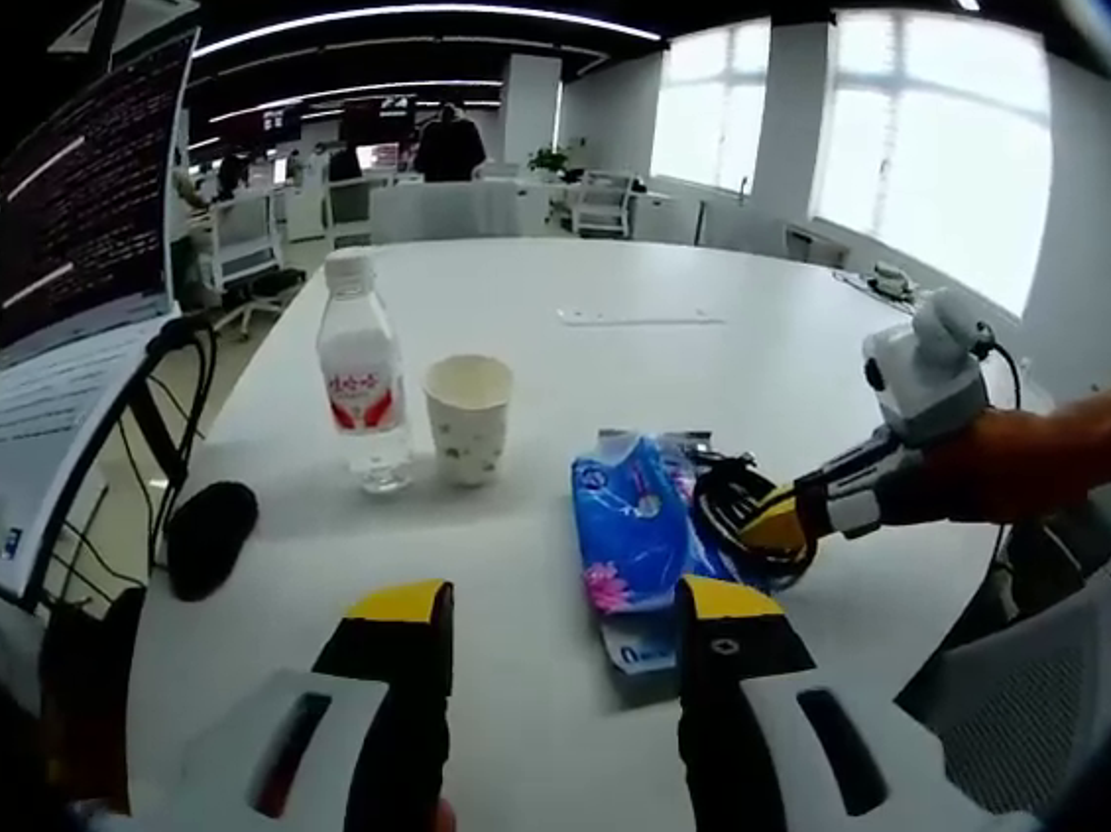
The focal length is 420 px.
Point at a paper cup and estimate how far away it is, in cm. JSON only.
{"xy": [467, 386], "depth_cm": 31.0}
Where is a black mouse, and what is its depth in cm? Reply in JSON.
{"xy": [223, 512], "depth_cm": 21.9}
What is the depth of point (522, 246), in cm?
97.9
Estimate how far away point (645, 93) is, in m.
3.89
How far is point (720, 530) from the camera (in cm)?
26.0
